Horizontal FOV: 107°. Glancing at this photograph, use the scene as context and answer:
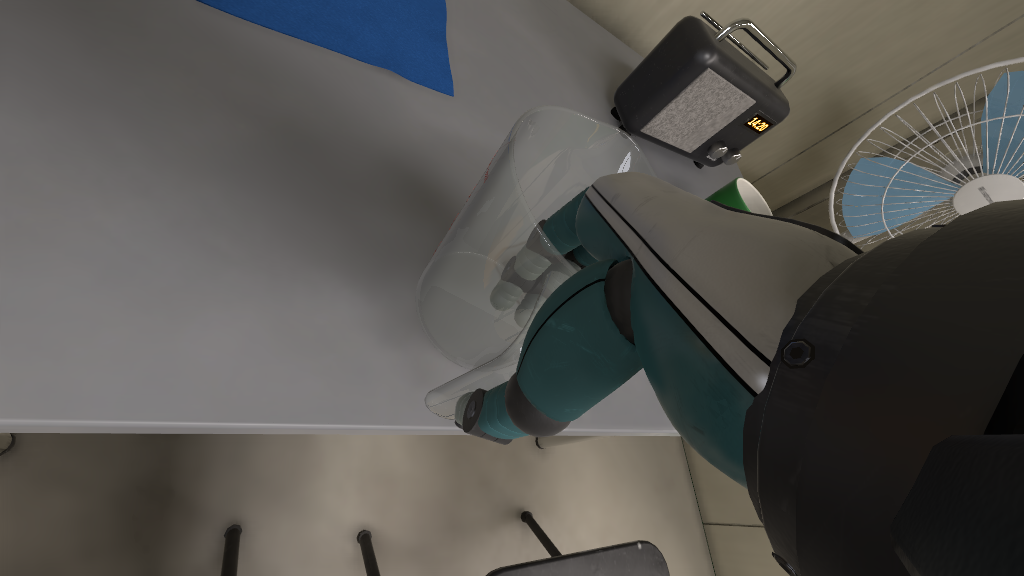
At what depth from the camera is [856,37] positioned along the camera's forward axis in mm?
802

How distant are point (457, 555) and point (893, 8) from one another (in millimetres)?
1477

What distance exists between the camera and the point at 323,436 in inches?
32.77

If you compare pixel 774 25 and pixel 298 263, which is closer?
pixel 298 263

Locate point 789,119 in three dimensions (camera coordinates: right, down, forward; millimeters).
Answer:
(720, -437, 983)

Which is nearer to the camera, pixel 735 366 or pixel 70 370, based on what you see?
pixel 735 366

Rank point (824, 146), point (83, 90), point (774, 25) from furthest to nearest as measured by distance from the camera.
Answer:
point (824, 146), point (774, 25), point (83, 90)

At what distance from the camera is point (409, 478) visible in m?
0.889

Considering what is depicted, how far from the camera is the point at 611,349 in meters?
0.089

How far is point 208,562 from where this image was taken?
2.172 feet

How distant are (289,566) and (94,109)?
0.824 m

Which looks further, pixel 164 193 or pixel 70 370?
pixel 164 193

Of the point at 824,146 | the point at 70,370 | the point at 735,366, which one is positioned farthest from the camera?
the point at 824,146

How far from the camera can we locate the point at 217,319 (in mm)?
203

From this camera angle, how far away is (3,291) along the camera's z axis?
0.165 meters

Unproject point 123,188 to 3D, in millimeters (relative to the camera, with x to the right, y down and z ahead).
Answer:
(-210, -54, 205)

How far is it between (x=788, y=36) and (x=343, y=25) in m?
0.902

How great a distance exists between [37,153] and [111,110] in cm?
4.4

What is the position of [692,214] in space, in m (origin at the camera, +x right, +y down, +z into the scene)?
(0.039, -0.016, 0.082)

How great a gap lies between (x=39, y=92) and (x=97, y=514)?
2.493 feet

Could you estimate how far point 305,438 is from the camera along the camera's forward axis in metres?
0.813

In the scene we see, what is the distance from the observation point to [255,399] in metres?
0.197

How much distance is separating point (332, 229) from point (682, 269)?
247mm
